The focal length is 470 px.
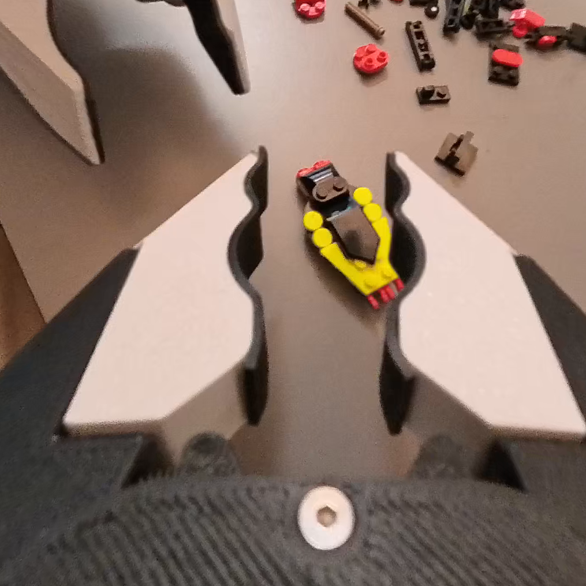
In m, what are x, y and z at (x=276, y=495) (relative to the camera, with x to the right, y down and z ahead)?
(-0.001, 0.021, 0.058)

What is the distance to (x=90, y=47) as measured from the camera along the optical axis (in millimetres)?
206

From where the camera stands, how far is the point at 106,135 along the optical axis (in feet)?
0.656

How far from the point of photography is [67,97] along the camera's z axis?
0.130 m

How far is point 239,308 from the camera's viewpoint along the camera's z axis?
83mm

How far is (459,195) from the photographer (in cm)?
20.6

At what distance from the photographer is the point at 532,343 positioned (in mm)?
75

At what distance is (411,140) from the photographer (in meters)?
0.209

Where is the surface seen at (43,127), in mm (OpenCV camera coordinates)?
(-107, -74, 198)

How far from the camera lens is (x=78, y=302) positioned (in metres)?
0.086

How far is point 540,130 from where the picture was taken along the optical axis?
21.5cm

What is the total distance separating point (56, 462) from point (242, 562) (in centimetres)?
2.8

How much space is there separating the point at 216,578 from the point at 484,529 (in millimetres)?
28

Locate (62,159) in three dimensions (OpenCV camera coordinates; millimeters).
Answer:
(-97, -59, 197)
